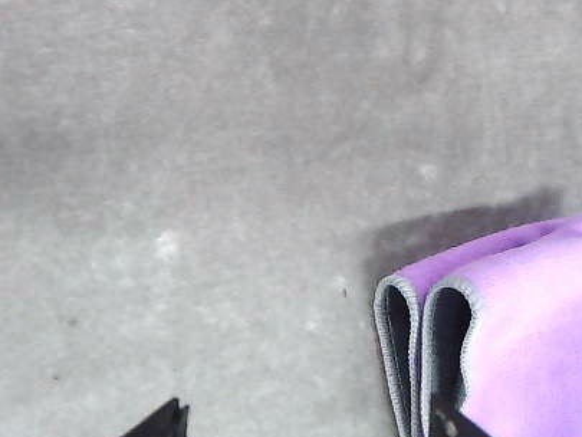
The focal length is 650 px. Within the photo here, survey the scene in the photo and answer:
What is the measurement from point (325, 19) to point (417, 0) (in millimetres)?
50

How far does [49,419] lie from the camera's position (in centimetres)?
23.0

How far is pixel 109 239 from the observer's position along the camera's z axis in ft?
0.796

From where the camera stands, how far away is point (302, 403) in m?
0.272

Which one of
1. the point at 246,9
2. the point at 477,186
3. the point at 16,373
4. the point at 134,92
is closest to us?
the point at 16,373

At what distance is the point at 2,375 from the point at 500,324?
0.640ft

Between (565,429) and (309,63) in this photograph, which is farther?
(565,429)

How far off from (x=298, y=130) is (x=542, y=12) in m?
0.154

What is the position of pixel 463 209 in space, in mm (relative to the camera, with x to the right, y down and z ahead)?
(83, -4, 312)

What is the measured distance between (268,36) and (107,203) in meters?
0.095

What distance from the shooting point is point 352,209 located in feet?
0.939

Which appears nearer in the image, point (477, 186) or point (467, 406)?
point (467, 406)

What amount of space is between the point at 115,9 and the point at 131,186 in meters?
0.065

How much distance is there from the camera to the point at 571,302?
30.3 centimetres

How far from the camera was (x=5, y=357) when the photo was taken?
0.742 ft

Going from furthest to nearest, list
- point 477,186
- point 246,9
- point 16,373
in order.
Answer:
point 477,186
point 246,9
point 16,373

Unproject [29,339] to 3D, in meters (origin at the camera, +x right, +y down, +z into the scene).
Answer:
(-0.092, 0.043, 0.230)

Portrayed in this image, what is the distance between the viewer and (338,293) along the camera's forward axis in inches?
11.09

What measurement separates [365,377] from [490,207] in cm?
10.5

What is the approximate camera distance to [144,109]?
0.823 feet

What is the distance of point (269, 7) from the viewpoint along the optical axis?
0.274m

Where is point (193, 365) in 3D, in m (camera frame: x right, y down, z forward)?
(-0.038, 0.058, 0.253)

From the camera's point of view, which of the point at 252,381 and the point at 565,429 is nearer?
the point at 252,381
